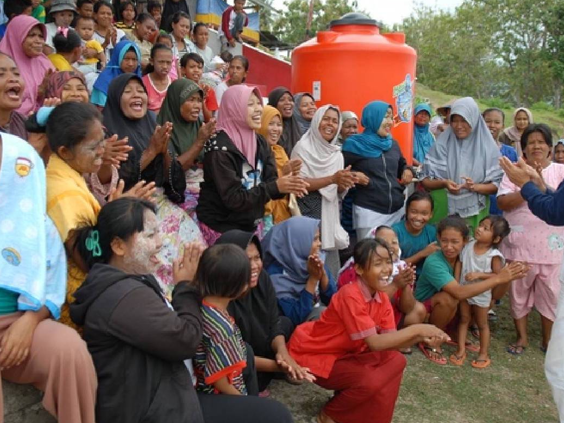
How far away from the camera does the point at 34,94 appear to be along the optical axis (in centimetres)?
431

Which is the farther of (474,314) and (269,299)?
(474,314)

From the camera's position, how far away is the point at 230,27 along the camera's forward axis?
34.8 feet

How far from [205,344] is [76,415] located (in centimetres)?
60

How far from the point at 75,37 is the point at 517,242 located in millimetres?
4413

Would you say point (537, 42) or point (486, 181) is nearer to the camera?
point (486, 181)

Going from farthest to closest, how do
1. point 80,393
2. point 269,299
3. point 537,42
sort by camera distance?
1. point 537,42
2. point 269,299
3. point 80,393

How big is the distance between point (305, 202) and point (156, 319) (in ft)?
8.98

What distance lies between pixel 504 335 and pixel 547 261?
2.70 feet

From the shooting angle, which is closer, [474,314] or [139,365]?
[139,365]

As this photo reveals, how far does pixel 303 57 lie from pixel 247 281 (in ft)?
13.4

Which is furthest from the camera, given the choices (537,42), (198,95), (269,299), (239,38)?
(537,42)

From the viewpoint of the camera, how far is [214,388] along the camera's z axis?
2547 millimetres

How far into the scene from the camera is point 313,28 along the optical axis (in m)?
35.7

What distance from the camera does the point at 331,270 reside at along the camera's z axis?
4.75 metres

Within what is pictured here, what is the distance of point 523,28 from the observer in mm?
26487

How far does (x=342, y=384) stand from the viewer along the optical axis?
3.20m

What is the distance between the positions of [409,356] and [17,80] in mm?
3276

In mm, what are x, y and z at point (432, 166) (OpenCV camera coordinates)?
(1376, -414, 5147)

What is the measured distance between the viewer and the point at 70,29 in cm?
595

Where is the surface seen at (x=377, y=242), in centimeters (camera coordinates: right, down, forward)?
(56, 18, 333)

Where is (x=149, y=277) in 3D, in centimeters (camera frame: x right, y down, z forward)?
(-52, 26, 223)

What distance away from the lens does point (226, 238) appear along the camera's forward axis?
3.18m
